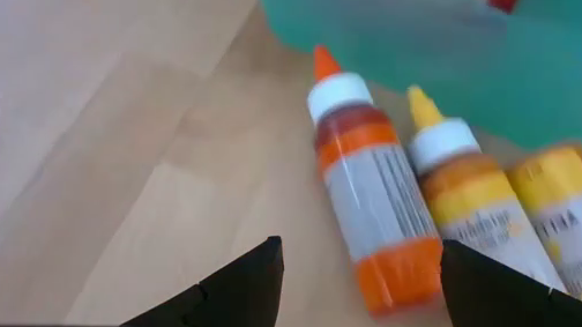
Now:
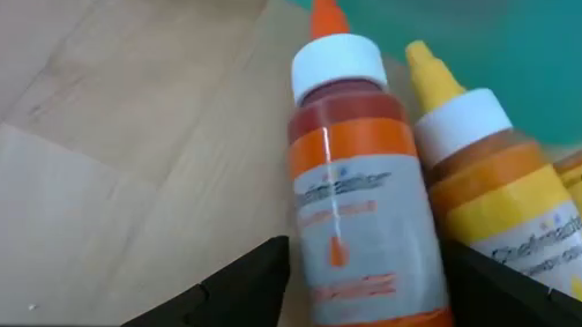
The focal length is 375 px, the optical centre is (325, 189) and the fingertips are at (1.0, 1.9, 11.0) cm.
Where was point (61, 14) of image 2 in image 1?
[189, 91]
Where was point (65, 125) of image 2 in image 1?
[192, 160]
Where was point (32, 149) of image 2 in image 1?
[175, 176]
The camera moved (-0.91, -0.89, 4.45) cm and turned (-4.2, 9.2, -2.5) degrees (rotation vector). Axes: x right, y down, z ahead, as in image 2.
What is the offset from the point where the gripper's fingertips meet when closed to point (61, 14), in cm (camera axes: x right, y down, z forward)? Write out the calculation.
Match in image 1: (189, 91)
Lens distortion: small
With the camera's turn undone = (189, 91) rotated by (4.2, -9.2, 2.5) degrees = (117, 44)
Parallax in x = 117 - 61 = 56 px
Pixels from centre = 117 - 325 = -208 px
Depth = (focal length * move right - pixels from centre * move ahead) / parallax = (375 * (-0.91) - (-208) * 4.45) / 56 = (-341.25 - (-925.6)) / 56 = 584.35 / 56 = 10.4 cm
Right of the camera = (x - centre x) * depth / focal length = (61 - 325) * 10.4 / 375 = -7.3 cm
Down from the camera = (y - centre y) * depth / focal length = (14 - 189) * 10.4 / 375 = -4.9 cm
From the fingertips = (right, down, depth) - fingertips = (-7.3, -4.9, 10.4) - (1.0, 1.9, 11.0) = (-8.3, -6.8, -0.6) cm
Would closing now pinch that exact spot? no
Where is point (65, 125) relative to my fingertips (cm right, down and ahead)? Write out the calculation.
Match in image 1: (192, 160)
Lens distortion: small
With the camera's turn undone = (192, 160) rotated by (4.2, -9.2, 2.5) degrees = (120, 121)
Parallax in x = 120 - 65 = 55 px
Pixels from centre = 120 - 325 = -205 px
Depth = (focal length * move right - pixels from centre * move ahead) / parallax = (375 * (-0.91) - (-205) * 4.45) / 55 = (-341.25 - (-912.25)) / 55 = 571 / 55 = 10.4 cm
Right of the camera = (x - centre x) * depth / focal length = (65 - 325) * 10.4 / 375 = -7.2 cm
Down from the camera = (y - centre y) * depth / focal length = (125 - 189) * 10.4 / 375 = -1.8 cm
From the fingertips = (right, down, depth) - fingertips = (-7.2, -1.8, 10.4) - (1.0, 1.9, 11.0) = (-8.2, -3.7, -0.6) cm
Would closing now pinch that exact spot? no
